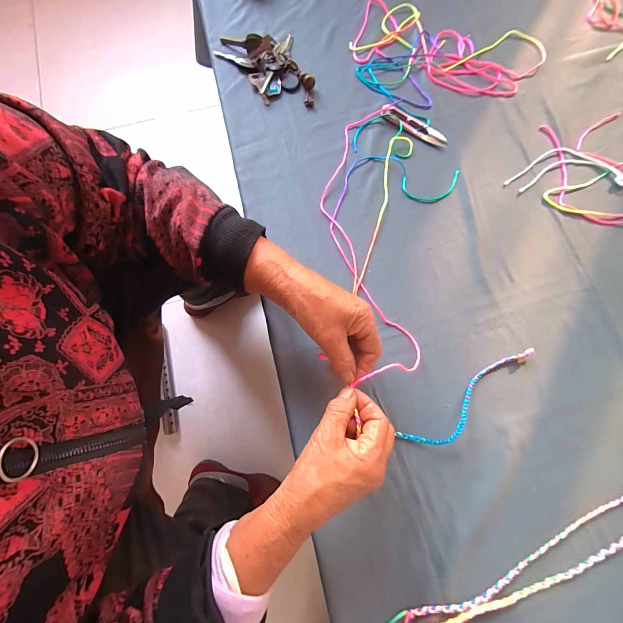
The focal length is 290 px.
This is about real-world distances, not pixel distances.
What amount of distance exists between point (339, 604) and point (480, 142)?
0.59 m

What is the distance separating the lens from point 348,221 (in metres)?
0.39

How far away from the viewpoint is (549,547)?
1.034 feet

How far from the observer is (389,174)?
0.40 metres

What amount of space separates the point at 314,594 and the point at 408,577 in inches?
22.54

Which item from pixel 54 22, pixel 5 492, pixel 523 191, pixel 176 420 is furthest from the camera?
pixel 54 22

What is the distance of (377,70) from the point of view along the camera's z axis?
0.44 m

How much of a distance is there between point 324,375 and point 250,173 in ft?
0.96

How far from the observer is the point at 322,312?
25.7 cm

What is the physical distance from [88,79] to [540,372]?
176.5 centimetres

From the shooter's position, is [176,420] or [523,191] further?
[176,420]

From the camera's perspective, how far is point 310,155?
0.41 metres

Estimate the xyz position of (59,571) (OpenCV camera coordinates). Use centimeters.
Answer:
(-16.6, 17.1, 19.2)

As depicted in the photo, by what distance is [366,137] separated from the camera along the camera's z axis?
415 mm

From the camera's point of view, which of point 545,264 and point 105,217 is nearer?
point 105,217

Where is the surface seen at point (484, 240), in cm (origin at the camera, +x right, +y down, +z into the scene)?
(22.8, -9.4, 38.3)

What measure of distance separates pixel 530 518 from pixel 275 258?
1.286 ft

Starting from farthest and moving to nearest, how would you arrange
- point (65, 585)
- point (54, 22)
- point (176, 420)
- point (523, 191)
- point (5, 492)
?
point (54, 22), point (176, 420), point (523, 191), point (65, 585), point (5, 492)

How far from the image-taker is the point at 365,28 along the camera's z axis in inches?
18.28

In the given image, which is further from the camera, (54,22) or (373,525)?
(54,22)

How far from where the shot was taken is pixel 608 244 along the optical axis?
1.267 ft

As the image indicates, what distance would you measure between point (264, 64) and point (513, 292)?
18.68 inches

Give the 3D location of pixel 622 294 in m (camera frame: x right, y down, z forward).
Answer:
(0.397, -0.021, 0.371)
